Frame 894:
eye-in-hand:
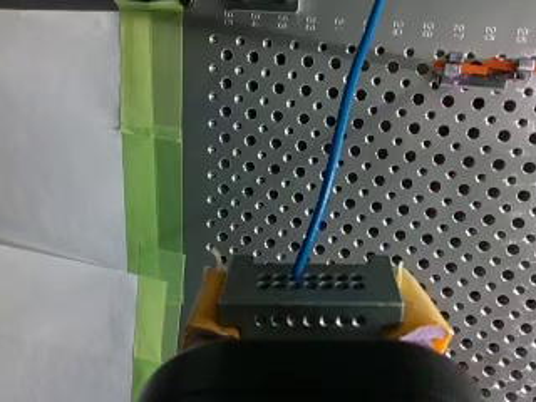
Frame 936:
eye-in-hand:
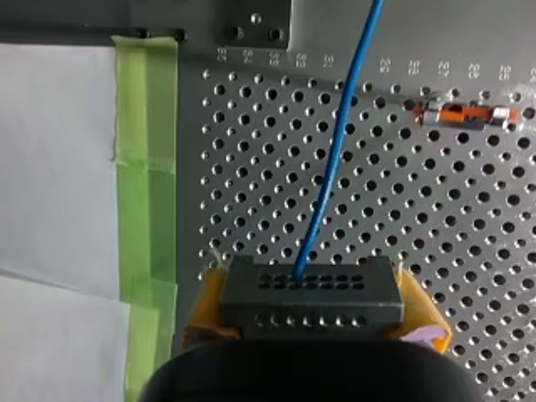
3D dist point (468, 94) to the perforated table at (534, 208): 4 inches
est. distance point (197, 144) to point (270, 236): 4 inches
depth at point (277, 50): 14 inches
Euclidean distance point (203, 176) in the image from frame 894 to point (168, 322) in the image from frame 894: 5 inches
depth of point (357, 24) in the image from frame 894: 14 inches
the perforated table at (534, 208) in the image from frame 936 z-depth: 14 inches
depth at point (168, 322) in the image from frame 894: 17 inches
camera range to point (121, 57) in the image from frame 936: 16 inches
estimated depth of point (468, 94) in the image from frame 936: 13 inches
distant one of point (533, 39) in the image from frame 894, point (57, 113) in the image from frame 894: Point (57, 113) in the image from frame 894
